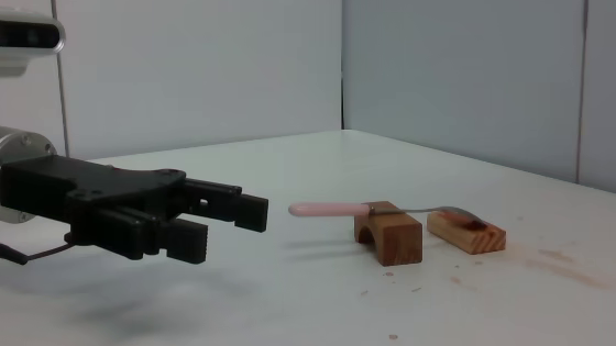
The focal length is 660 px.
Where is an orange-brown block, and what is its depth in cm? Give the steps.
Pixel: (396, 234)
Edges: (388, 215), (388, 265)
Size in the image = 265 - 215 = 50 px
Actual size ≈ 3.4 cm
Distance from the camera = focal length · actual size / size in the image = 660 · 3.4 / 50 = 44.9 cm
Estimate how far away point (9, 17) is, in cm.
39.8
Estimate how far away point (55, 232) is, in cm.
55.8
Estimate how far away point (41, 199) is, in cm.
37.5
